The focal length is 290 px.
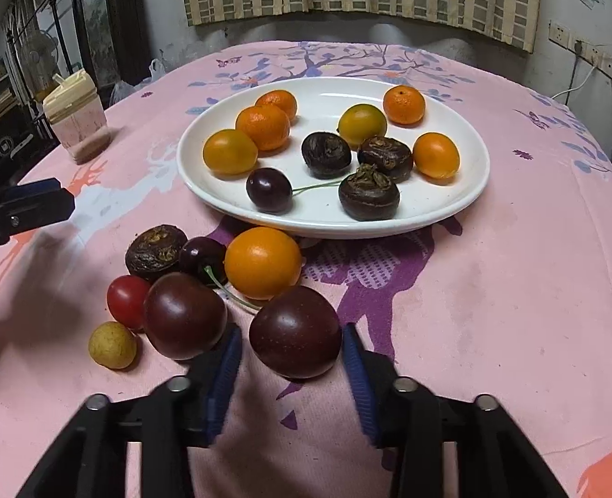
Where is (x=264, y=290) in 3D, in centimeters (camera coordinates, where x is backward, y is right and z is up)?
(-13.3, -1.9, -1.9)

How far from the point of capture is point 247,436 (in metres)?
0.103

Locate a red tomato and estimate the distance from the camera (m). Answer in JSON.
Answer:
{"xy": [128, 296], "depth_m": 0.124}

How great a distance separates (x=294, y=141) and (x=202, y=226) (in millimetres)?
119

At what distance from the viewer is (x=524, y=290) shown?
139 millimetres

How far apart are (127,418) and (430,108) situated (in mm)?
327

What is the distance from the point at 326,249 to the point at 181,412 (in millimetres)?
123

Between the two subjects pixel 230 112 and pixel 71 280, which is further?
pixel 230 112

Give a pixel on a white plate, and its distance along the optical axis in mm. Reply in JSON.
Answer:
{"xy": [453, 212], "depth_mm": 141}

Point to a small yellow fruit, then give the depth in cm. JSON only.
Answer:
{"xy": [112, 345], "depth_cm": 11.2}

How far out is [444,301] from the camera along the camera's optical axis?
0.142m

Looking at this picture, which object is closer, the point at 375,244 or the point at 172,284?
the point at 172,284

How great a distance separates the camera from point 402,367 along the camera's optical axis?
0.122 meters

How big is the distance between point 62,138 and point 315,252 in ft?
1.215

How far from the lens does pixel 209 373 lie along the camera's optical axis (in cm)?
8.3

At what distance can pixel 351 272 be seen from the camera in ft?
0.522

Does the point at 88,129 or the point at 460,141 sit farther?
the point at 88,129

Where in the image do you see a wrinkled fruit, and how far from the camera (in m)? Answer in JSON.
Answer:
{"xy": [155, 251], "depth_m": 0.148}

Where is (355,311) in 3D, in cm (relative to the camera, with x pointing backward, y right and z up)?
(-14.4, 2.6, -3.2)

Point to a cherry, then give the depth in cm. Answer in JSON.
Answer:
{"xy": [202, 257], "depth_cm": 14.3}

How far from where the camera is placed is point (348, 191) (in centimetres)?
16.4

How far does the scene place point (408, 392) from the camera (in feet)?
0.240
